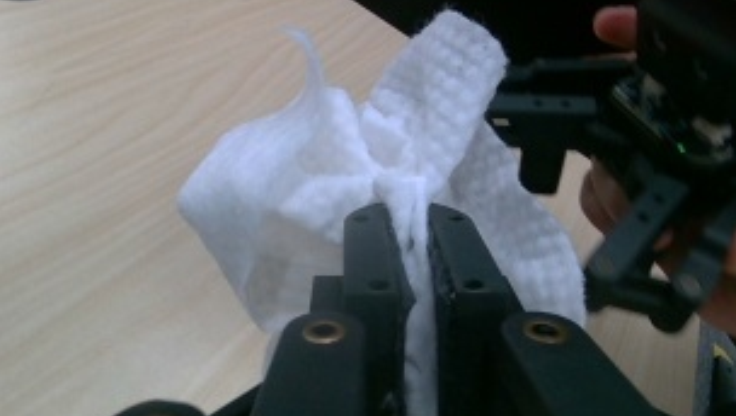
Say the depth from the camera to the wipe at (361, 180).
The camera is 111 mm from the wipe at (361, 180).
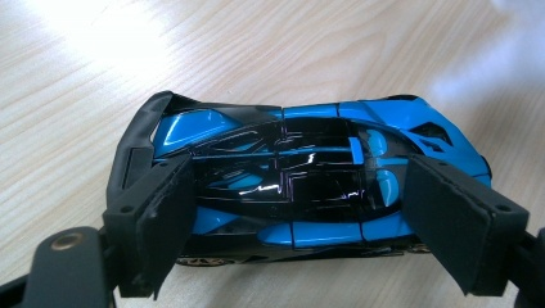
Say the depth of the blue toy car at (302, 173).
The camera is 91 mm from the blue toy car at (302, 173).
